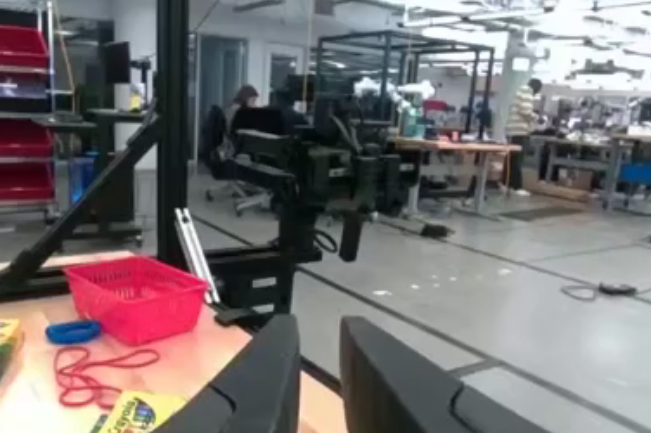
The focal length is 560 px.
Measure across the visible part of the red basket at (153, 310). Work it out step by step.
True size ~ 15.4 cm
Edge pixels: (77, 309), (205, 290)
Size in the image = sqrt((205 - 77)**2 + (309 - 290)**2) = 129 px
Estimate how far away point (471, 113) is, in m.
5.130
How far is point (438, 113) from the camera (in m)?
5.202
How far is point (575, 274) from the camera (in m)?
3.758
